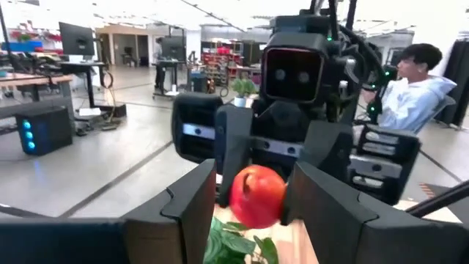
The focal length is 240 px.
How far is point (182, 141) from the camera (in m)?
0.214
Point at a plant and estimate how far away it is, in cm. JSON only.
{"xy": [243, 85], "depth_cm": 185.1}
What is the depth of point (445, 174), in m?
2.776
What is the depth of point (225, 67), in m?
5.259
